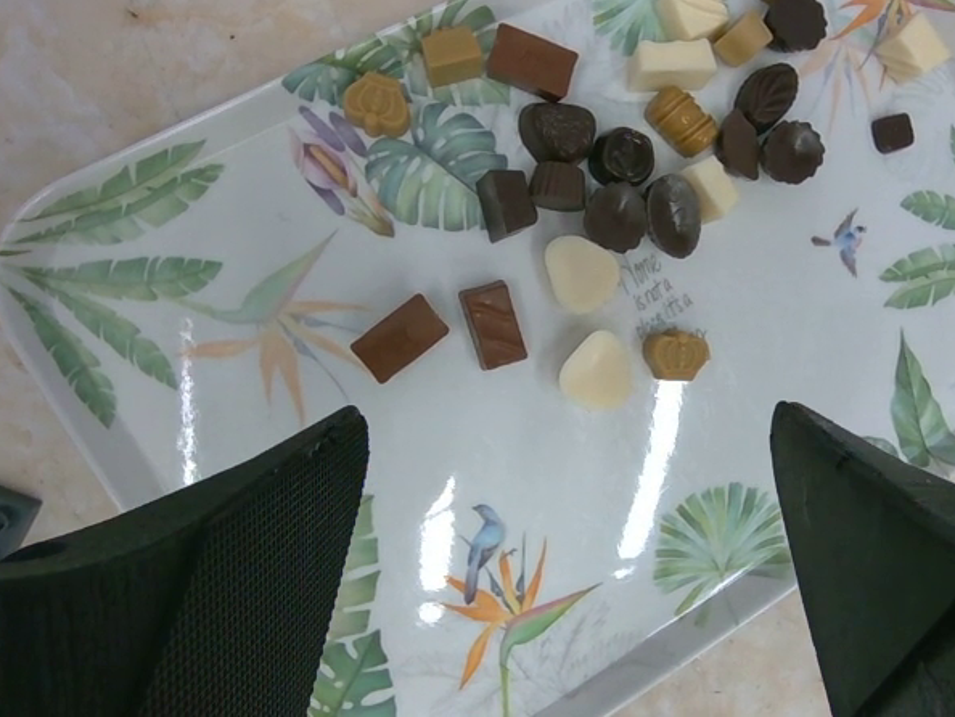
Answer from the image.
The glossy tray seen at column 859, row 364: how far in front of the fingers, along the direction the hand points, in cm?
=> Approximately 13.3 centimetres.
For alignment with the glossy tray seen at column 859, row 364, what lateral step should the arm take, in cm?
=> Just about 14.7 centimetres right.
